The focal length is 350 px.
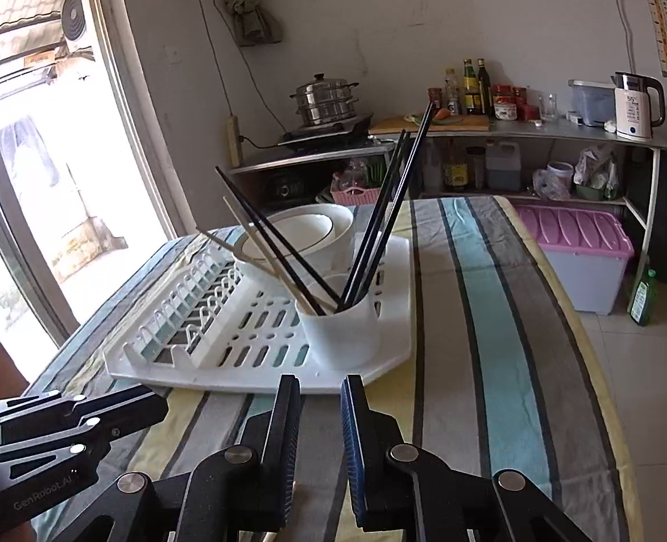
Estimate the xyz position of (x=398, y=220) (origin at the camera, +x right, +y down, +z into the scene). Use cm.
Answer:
(10.8, -8.4, 57.4)

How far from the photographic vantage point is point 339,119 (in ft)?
4.43

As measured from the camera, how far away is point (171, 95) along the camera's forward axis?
3.771 feet

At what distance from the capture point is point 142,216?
138.8 cm

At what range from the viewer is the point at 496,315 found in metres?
0.33

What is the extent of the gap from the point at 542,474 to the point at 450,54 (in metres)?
1.61

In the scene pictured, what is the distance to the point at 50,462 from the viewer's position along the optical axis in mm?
93

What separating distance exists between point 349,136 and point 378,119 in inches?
14.50

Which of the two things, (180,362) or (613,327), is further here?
(613,327)

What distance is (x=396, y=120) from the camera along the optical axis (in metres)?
1.34

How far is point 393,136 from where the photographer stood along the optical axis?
117.3cm

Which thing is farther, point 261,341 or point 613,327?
point 613,327

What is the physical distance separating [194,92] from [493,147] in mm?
1272

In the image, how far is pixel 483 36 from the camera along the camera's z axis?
1.18 meters

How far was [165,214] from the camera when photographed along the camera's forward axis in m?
1.30

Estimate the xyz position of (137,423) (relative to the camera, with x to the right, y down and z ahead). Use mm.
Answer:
(-108, 83, 157)

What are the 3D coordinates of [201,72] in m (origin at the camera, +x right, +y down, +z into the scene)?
(-0.550, -0.864, 1.251)

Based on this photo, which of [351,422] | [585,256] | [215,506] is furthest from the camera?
[585,256]

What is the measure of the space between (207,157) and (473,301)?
130.4cm

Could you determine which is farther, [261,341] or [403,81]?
[403,81]

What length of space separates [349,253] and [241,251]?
0.13 m

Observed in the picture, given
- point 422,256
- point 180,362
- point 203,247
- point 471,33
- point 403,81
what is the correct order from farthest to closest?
point 403,81, point 471,33, point 203,247, point 422,256, point 180,362

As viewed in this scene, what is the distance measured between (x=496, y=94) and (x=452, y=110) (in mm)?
218
